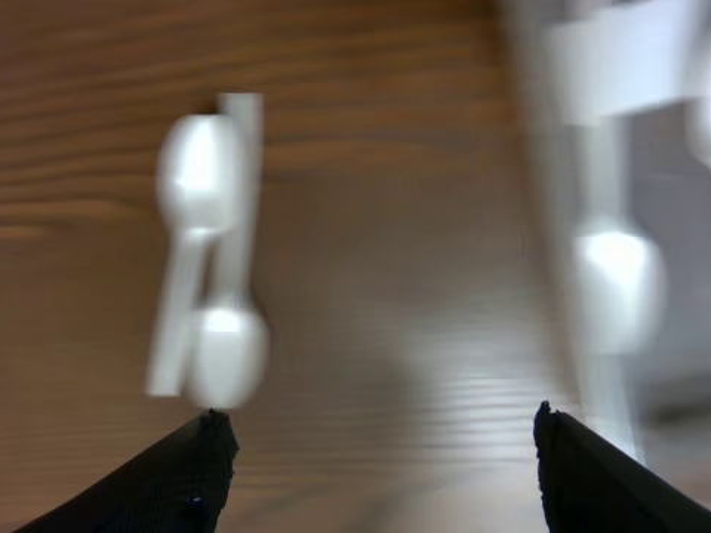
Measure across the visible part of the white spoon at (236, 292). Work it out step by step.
Physical size: about 17.2 cm
Endpoints: (222, 407), (260, 100)
Apparent size = sqrt((260 - 222)^2 + (407 - 100)^2) = 309 px
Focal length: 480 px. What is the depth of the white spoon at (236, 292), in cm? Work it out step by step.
Depth = focal length * physical size / apparent size = 480 * 17.2 / 309 = 26.7 cm
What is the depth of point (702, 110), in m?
0.213
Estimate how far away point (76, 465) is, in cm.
31.2
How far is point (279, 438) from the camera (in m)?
0.288
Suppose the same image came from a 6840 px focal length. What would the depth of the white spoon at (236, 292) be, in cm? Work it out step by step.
Depth = focal length * physical size / apparent size = 6840 * 17.2 / 309 = 380.7 cm
